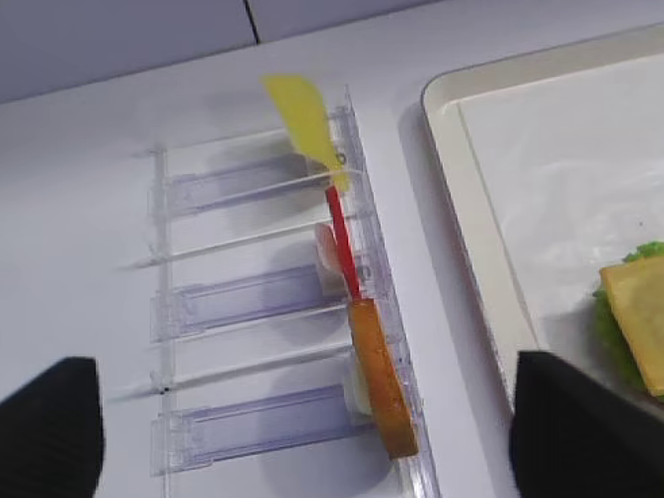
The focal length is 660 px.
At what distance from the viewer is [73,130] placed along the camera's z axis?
616mm

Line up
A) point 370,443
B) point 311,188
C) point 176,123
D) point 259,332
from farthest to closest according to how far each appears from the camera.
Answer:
point 176,123, point 311,188, point 259,332, point 370,443

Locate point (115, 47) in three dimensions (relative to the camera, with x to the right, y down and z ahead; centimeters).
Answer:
(-20.3, -18.8, 61.2)

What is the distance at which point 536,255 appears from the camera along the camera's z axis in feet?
1.59

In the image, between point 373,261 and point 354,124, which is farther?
point 354,124

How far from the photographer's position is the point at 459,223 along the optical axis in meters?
0.48

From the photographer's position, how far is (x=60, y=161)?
600 mm

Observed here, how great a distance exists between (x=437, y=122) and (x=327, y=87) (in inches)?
4.25

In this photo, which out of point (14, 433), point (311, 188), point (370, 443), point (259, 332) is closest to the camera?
point (14, 433)

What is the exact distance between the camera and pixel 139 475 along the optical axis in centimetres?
45.1

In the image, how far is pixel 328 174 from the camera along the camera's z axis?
538 mm

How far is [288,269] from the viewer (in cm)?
51.1

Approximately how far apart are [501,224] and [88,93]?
0.41m

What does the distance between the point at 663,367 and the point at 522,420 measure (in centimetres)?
31.6

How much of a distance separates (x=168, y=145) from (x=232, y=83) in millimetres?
86

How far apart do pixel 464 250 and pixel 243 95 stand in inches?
10.24

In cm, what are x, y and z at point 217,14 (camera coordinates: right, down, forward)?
(-10.4, -21.3, 59.8)

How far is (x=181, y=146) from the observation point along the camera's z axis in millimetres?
586

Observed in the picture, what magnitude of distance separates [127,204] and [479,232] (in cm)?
29.5

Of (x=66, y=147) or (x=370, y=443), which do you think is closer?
(x=370, y=443)

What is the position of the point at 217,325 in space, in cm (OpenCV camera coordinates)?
(-8.6, 5.8, 49.7)

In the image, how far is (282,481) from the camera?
1.431 feet

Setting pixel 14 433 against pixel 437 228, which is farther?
pixel 437 228
